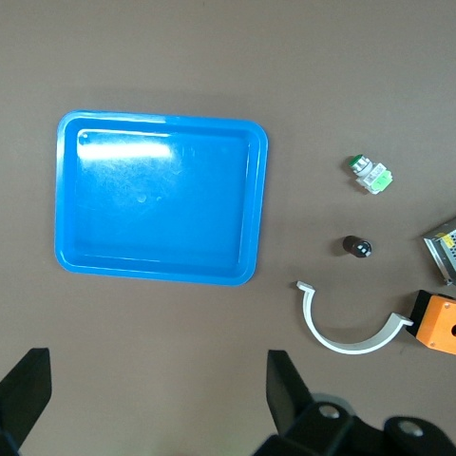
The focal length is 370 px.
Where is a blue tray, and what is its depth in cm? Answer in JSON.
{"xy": [161, 192], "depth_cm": 61.3}
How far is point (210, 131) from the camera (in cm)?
58.1
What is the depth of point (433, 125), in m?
0.574
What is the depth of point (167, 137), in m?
0.599
